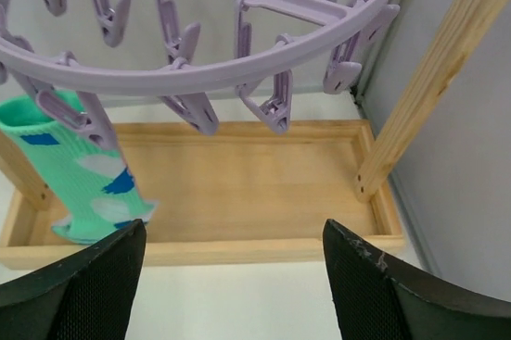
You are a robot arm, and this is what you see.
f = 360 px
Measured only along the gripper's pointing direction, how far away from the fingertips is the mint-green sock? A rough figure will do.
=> 12 cm from the fingertips.
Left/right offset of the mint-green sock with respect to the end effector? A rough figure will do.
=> Something like 13 cm left.
